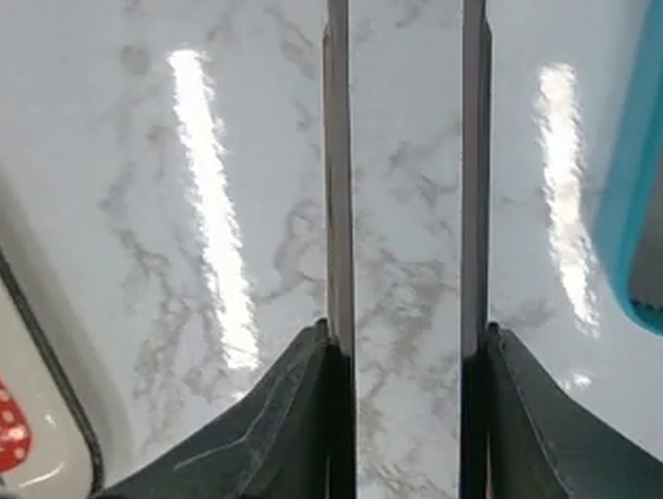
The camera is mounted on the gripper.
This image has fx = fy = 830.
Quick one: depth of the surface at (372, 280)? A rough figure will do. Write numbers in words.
Thirty-five centimetres
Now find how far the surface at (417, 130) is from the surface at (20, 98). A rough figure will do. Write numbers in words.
Sixteen centimetres
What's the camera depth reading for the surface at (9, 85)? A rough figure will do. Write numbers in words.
Thirty-five centimetres
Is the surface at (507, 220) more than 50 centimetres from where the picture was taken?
No
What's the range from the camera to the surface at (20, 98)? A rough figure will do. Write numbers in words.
Thirty-five centimetres
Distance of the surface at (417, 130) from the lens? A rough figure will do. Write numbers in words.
Thirty-three centimetres
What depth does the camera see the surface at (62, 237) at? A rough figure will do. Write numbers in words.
Thirty-seven centimetres
